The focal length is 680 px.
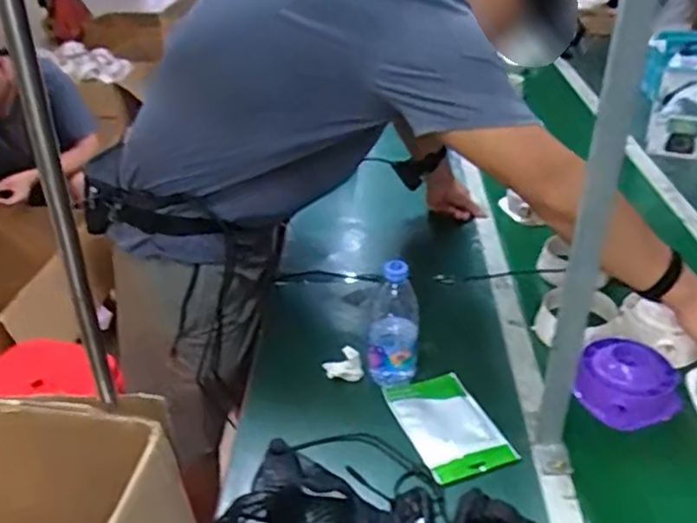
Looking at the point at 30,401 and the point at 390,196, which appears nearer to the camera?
the point at 30,401

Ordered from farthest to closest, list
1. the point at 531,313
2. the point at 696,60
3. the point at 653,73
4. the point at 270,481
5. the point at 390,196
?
the point at 653,73, the point at 696,60, the point at 390,196, the point at 531,313, the point at 270,481

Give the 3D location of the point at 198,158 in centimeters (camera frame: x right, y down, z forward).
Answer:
(-21.8, -14.9, 98.6)

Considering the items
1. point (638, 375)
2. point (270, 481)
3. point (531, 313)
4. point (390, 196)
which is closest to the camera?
point (270, 481)

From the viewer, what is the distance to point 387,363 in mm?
961

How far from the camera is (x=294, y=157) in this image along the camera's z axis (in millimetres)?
991

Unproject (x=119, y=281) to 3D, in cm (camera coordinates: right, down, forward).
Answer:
(-38.6, 3.4, 114.0)

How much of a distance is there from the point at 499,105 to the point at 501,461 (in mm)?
477

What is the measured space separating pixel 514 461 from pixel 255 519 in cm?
33.7

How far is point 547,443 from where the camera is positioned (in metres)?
0.874

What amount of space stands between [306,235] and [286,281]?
0.555 ft

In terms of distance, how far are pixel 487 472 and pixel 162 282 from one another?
60.1cm

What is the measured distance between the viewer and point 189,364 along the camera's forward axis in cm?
115.4

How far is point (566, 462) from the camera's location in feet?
2.805

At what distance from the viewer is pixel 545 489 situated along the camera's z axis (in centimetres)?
82.3

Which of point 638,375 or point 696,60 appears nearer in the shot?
point 638,375

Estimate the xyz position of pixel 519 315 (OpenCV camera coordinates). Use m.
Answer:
(0.287, 0.091, 1.137)

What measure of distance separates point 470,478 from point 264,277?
0.560 m

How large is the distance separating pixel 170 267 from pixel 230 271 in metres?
0.098

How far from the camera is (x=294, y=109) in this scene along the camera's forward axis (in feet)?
3.129

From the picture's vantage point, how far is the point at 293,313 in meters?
1.185

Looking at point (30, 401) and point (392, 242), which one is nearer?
point (30, 401)

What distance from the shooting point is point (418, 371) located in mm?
975
